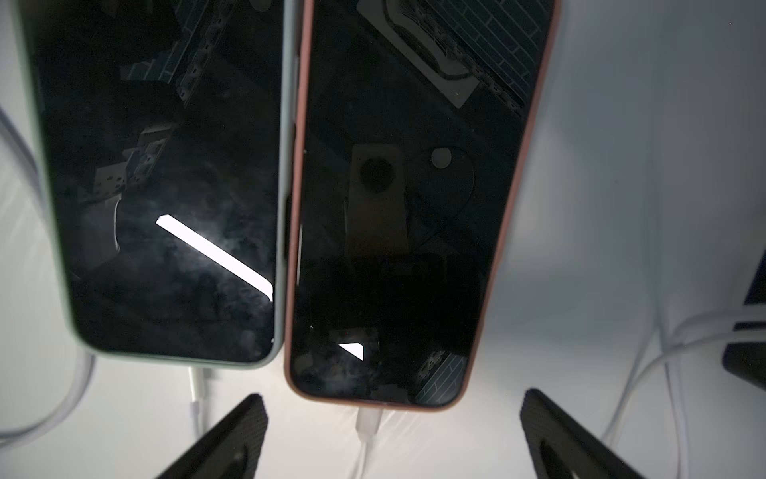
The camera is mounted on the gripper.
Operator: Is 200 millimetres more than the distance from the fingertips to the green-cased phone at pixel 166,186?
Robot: Yes
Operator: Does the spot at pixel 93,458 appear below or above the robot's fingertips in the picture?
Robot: Below
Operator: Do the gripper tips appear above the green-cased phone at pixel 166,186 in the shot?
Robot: No
